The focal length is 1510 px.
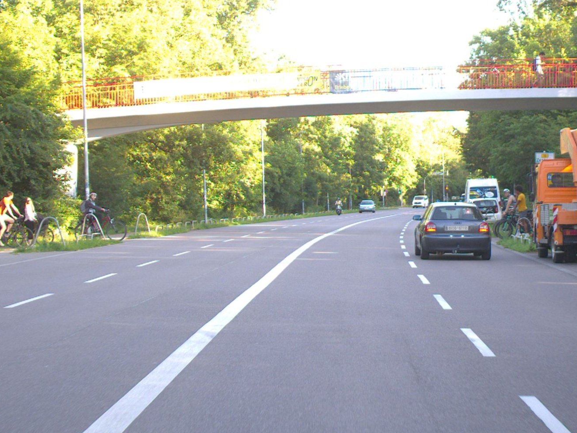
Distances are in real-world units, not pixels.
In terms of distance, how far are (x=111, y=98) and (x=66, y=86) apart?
12651 mm

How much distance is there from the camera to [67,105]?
194 feet

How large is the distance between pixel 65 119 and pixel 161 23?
1939cm

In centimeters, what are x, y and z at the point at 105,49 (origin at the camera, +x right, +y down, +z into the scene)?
(-894, -810, 7397)

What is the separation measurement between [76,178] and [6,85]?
174 inches

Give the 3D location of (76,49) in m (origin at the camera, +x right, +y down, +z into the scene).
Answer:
(-10.36, -8.12, 74.00)

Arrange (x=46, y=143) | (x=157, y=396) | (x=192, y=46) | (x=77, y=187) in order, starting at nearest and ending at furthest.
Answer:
(x=157, y=396) → (x=46, y=143) → (x=77, y=187) → (x=192, y=46)

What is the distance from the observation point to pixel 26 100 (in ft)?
189

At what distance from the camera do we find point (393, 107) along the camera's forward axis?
215ft

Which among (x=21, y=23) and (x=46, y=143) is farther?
(x=21, y=23)

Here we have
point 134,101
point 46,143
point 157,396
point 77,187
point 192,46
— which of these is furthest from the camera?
point 192,46

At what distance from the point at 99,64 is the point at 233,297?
50953 mm

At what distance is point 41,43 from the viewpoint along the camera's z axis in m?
69.9

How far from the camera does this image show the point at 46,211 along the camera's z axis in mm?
52458

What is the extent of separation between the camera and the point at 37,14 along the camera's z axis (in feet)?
240

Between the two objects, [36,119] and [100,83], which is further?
[100,83]

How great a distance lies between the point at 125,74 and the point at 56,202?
16163 mm

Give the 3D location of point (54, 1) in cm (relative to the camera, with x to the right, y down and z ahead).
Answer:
(-1171, -1071, 7590)

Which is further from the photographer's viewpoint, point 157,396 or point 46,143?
point 46,143

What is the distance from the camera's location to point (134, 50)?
74.2m

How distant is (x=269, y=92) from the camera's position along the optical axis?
6460cm

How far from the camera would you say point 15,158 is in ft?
185

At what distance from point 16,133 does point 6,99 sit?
5.38 ft
